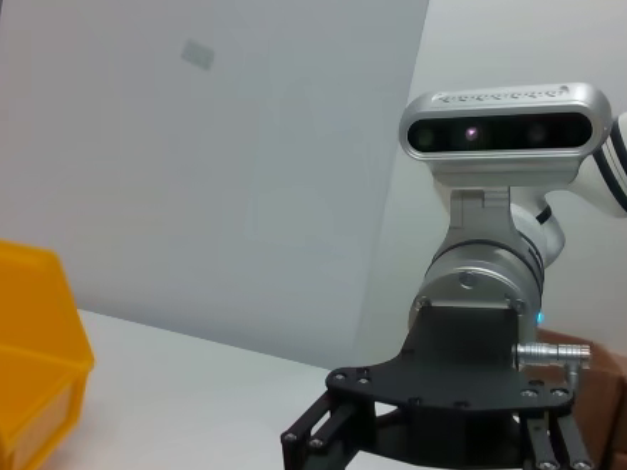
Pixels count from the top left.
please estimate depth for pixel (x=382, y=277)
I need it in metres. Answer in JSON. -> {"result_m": 2.809}
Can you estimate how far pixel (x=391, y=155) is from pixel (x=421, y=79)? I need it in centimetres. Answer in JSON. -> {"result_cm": 175.4}
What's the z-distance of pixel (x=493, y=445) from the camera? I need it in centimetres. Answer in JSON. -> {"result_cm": 36.7}
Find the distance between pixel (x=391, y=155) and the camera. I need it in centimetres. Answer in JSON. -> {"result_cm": 82.6}
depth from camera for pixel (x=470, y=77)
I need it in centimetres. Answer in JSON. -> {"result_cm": 251.1}
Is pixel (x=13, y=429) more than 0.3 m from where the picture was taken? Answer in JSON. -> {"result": true}
